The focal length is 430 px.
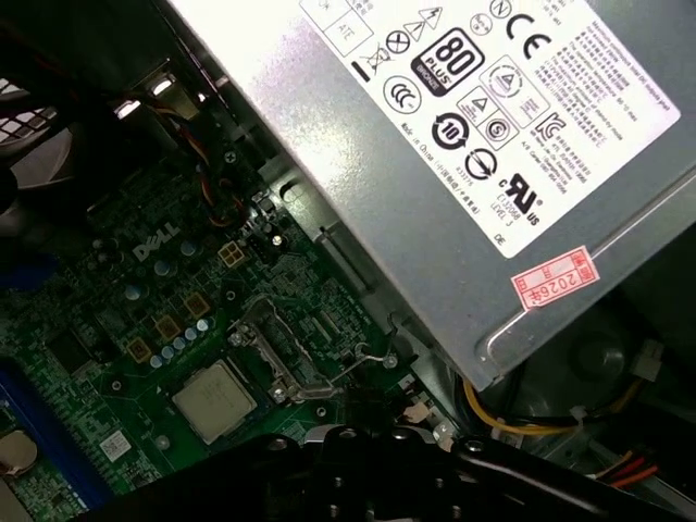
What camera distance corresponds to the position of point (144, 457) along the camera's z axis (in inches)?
8.64

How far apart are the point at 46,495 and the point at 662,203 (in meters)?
0.285

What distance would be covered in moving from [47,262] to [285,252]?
12.1 cm

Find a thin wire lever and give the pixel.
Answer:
(374, 358)

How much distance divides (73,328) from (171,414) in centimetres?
6.8

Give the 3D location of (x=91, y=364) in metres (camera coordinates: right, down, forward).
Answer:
(-0.131, 0.049, 0.221)

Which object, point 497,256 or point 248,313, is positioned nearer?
point 497,256

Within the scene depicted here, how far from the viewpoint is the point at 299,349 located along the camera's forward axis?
220 millimetres

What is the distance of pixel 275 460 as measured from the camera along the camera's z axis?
9.9cm

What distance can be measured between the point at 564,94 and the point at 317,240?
6.20 inches

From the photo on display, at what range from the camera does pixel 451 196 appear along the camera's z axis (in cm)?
7.9

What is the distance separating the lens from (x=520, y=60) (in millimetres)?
79

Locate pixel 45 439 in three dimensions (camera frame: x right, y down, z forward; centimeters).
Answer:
(-14.8, 8.4, 21.0)

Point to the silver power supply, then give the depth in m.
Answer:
(457, 143), 0.079 m

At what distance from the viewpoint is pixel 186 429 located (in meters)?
0.218

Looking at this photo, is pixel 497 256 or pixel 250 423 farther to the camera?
pixel 250 423

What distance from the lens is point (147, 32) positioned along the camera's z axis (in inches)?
6.46

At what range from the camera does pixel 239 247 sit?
0.717ft
